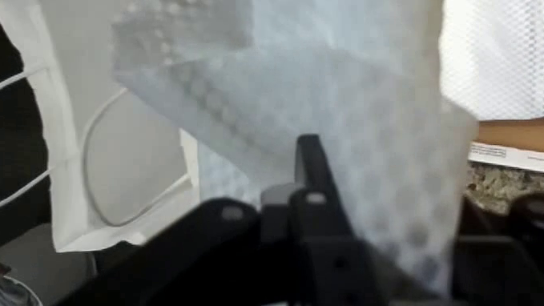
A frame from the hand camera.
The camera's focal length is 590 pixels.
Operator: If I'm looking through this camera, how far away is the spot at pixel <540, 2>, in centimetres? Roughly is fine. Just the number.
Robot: 55
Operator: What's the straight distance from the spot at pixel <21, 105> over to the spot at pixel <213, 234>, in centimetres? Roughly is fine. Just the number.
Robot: 211
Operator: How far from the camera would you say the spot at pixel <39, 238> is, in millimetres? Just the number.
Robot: 2082
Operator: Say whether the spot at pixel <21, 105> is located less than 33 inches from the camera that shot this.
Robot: Nope
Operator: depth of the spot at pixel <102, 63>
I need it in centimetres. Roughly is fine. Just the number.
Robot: 40
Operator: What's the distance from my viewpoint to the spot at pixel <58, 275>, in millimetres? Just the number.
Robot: 2003
